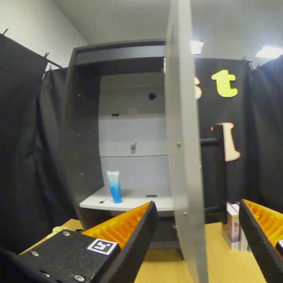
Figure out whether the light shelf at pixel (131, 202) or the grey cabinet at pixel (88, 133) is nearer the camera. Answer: light shelf
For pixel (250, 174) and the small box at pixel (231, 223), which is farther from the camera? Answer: pixel (250, 174)
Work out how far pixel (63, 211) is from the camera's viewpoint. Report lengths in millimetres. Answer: 1113
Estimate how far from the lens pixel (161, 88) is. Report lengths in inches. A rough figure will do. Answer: 32
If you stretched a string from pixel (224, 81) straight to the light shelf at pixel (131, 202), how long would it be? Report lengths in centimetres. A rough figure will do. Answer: 120
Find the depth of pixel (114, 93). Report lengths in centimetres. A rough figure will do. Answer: 84
